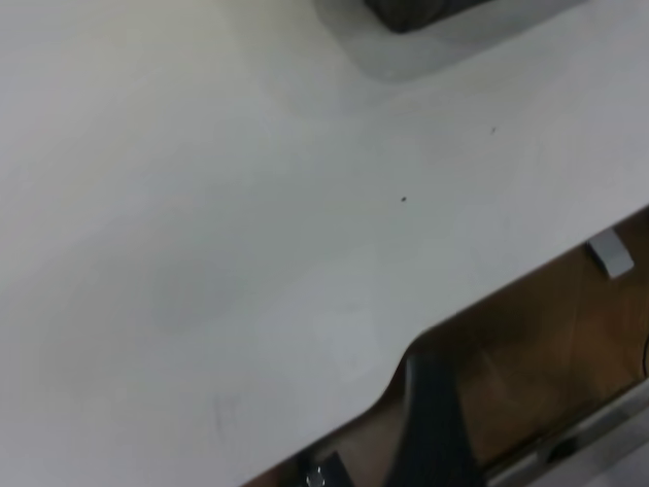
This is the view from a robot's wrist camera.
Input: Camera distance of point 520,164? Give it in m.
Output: about 0.462 meters
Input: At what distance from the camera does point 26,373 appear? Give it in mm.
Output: about 392 millimeters
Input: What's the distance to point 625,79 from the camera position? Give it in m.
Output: about 0.490 meters
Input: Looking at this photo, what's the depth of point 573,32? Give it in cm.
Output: about 50.3 centimeters
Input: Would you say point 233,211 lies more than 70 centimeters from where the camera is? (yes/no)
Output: no
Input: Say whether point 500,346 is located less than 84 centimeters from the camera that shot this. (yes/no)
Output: no
